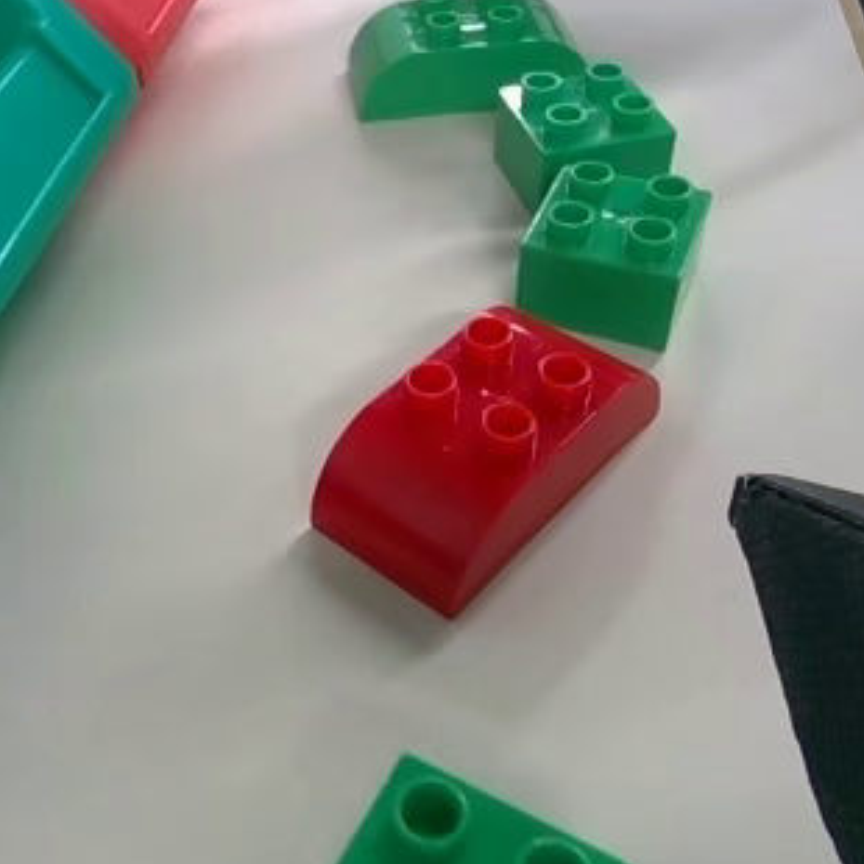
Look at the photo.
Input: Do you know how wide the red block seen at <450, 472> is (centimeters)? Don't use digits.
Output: three centimetres
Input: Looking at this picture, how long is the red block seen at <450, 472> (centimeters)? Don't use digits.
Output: five centimetres
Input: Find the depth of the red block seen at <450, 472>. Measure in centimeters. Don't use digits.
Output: eighteen centimetres
